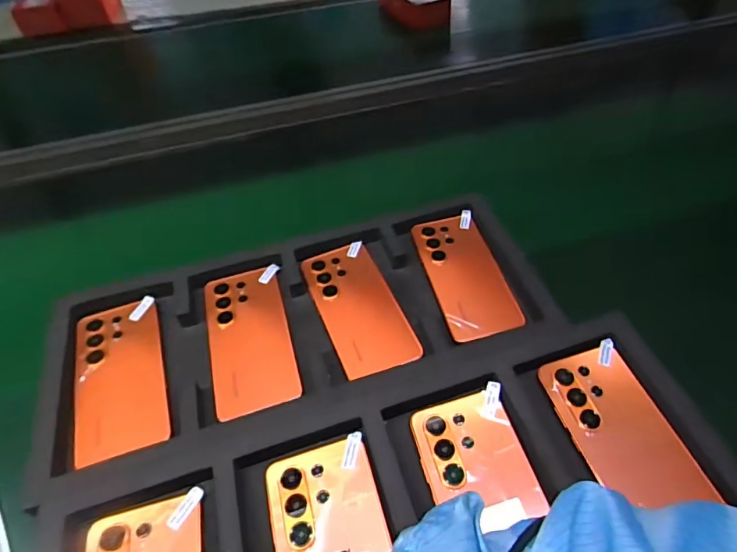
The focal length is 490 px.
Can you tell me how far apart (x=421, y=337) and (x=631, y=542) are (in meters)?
0.28

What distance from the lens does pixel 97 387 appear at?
0.48 meters

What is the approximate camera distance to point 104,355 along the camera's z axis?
50.4 centimetres

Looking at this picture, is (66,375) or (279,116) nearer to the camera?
(66,375)

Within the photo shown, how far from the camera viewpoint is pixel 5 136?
4.039 feet

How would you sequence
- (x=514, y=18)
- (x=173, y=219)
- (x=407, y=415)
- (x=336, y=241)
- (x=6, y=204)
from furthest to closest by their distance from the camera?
(x=514, y=18), (x=173, y=219), (x=6, y=204), (x=336, y=241), (x=407, y=415)

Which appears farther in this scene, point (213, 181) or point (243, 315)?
point (213, 181)

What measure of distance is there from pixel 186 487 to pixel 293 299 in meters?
0.21

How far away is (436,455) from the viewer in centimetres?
37.8

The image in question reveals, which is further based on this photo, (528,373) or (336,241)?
(336,241)

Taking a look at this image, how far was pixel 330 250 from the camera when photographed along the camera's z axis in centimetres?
56.4

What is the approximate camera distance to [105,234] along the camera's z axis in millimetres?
1014

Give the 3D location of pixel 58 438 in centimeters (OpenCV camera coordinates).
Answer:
(-26.3, 13.9, 44.4)

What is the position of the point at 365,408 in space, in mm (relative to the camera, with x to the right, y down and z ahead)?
(-1, 109, 403)

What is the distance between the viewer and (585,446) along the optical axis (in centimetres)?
37.2

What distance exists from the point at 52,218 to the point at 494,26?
1.31 m

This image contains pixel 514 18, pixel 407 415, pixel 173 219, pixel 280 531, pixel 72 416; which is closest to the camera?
pixel 280 531

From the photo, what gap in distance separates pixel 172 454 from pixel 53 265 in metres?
0.71

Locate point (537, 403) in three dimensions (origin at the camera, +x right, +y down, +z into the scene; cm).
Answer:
(14.2, 10.7, 39.9)

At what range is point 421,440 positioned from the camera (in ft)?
1.27

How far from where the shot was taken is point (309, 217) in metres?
1.11

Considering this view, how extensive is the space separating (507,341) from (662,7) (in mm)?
1211

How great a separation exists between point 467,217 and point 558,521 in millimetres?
403
